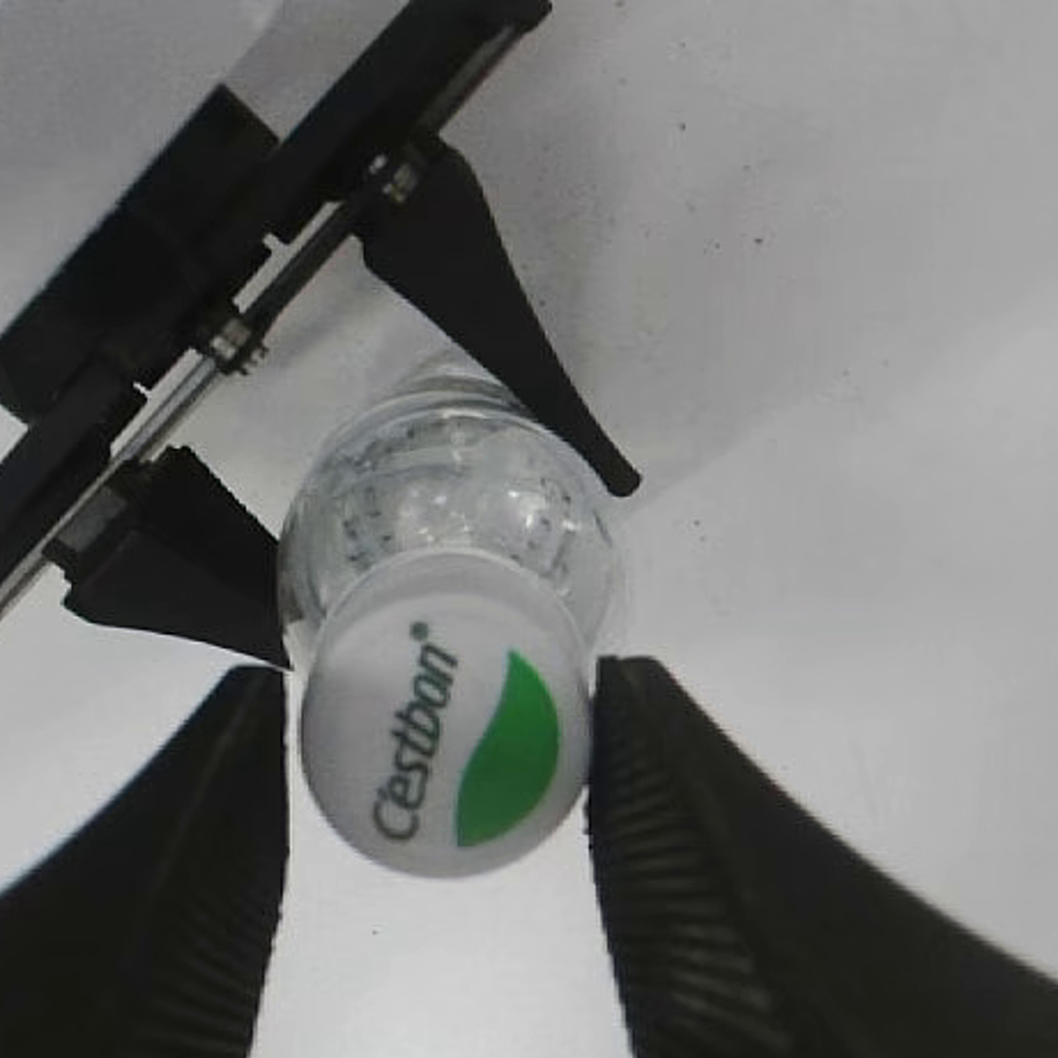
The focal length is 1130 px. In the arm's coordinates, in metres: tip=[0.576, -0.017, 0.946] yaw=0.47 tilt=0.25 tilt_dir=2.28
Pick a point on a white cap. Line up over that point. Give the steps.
White cap: pixel (442, 748)
Going straight down, the gripper lands at: (440, 747)
Offset right in the image ≈ 0.001 m
Offset up in the image ≈ 0.004 m
Image right, in the arm's axes = (cos(yaw), sin(yaw)) = (cos(0.47), sin(0.47)) = (0.892, 0.453)
Image up, in the arm's axes = (-sin(yaw), cos(yaw)) = (-0.453, 0.892)
Move = offset right × image right + offset up × image up = 0.001 × (0.892, 0.453) + 0.004 × (-0.453, 0.892) = (-0.001, 0.004) m
Target = tip + move = (0.576, -0.017) + (-0.001, 0.004) = (0.575, -0.013) m
Distance to move = √((-0.001)² + 0.004²) = 0.004 m
Lined up before moving (within 0.02 m)? 0.004 < 0.02, so yes
